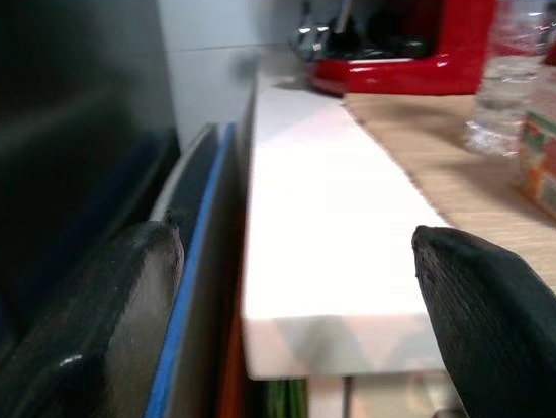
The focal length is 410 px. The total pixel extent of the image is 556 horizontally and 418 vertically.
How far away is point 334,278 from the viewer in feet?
0.566

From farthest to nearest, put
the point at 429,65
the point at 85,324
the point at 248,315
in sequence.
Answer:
the point at 429,65, the point at 248,315, the point at 85,324

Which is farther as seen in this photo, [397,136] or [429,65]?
[429,65]

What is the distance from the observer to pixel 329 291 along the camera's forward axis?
0.165 m

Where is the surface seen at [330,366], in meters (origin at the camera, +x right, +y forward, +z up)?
(0.022, 0.176, -0.067)

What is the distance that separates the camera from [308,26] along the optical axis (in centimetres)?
46.9

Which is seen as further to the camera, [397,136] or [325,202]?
[397,136]

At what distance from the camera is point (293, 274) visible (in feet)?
0.576

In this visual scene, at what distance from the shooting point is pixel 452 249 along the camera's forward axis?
8.5 centimetres

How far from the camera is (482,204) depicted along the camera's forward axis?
0.224 meters

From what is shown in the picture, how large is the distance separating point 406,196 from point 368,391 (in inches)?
4.15

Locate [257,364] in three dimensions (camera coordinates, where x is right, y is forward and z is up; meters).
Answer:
(-0.009, 0.171, -0.064)

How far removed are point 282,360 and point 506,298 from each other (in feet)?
0.392

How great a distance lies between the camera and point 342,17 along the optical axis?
0.452m

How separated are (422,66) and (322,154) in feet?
0.770

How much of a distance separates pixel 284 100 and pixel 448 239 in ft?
1.242

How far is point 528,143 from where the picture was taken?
0.219 m

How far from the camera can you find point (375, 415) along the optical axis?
0.211 m

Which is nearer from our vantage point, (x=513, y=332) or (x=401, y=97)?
(x=513, y=332)

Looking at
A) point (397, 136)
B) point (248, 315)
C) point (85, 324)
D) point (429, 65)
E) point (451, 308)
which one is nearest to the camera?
point (85, 324)

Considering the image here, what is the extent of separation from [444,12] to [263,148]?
273mm

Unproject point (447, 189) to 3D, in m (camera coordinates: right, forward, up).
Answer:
(0.098, 0.241, 0.011)
